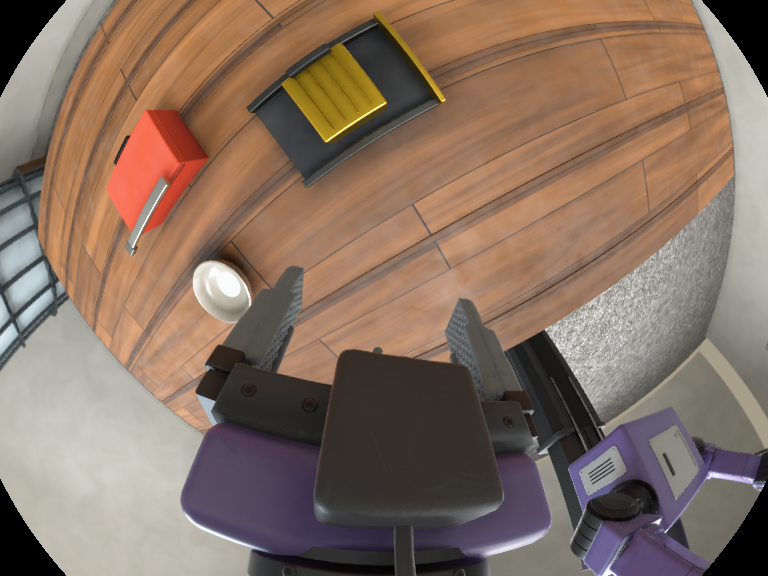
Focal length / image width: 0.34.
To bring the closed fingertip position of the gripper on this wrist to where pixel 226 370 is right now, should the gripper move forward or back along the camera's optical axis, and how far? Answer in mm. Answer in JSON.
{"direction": "back", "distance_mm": 86}

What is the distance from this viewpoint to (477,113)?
208 millimetres

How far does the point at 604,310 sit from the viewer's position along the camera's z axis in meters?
1.30

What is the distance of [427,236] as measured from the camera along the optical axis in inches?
10.94

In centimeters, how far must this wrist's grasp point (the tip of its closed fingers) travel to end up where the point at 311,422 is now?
10.5

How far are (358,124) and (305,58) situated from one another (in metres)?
0.07

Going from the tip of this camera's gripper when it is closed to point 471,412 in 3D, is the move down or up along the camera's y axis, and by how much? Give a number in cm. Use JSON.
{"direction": "down", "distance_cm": 1.6}

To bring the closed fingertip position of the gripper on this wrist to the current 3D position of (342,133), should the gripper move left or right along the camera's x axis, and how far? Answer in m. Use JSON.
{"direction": "left", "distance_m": 0.031}

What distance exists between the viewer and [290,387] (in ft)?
0.21

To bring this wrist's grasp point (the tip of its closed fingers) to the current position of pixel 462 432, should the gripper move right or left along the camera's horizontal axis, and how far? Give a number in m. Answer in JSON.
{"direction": "right", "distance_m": 0.017}

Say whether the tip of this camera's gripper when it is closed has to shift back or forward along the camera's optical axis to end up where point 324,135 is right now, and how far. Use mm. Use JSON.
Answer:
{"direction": "forward", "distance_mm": 20}

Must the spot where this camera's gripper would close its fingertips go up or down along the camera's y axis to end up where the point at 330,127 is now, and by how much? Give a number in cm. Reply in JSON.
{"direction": "up", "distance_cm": 13.5}

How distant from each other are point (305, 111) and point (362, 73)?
0.180 ft

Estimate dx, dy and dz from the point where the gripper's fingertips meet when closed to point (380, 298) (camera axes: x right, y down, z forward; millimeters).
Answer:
(-1, 4, 161)

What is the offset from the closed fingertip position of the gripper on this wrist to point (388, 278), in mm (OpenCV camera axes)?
(8, -20, 147)

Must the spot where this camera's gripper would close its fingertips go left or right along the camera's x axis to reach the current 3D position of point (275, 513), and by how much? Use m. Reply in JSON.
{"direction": "left", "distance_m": 0.019}

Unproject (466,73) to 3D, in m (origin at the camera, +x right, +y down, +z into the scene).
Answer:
(0.082, -0.214, 0.186)

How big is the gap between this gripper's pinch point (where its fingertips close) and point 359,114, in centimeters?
14.6

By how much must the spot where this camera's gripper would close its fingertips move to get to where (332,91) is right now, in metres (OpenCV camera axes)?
(-0.038, -0.163, 0.001)

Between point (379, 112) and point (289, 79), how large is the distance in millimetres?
83
